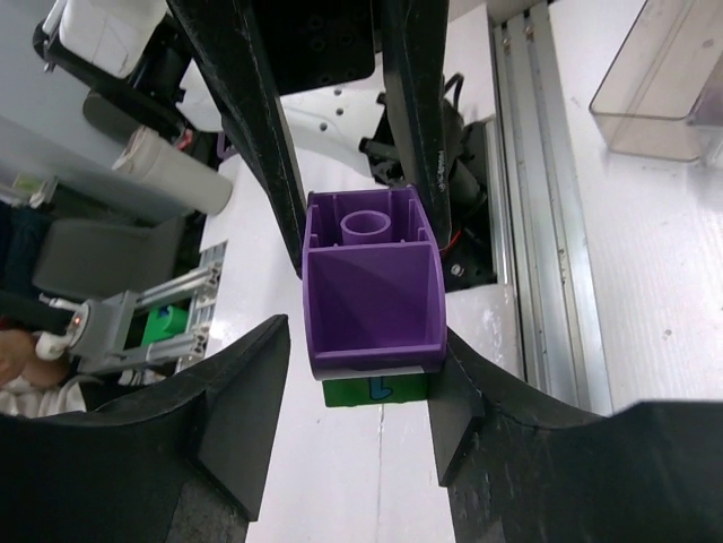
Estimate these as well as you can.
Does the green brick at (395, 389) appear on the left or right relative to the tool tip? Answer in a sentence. The answer is right.
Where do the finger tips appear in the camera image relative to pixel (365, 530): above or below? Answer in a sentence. In the camera image, the finger tips are above pixel (365, 530).
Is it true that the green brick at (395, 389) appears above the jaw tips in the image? No.
